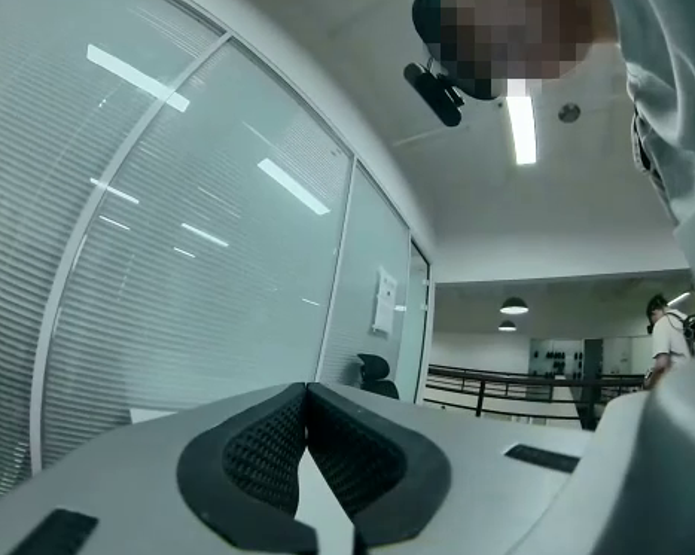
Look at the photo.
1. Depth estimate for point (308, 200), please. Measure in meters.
It's 1.185 meters away.
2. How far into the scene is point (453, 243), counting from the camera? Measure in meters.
3.517 meters from the camera.
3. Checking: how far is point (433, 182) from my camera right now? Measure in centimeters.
The camera is 342.1 centimeters from point (433, 182).
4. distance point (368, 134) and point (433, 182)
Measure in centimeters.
The distance is about 192.9 centimeters.
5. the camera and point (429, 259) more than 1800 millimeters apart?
yes
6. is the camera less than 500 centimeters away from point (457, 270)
yes
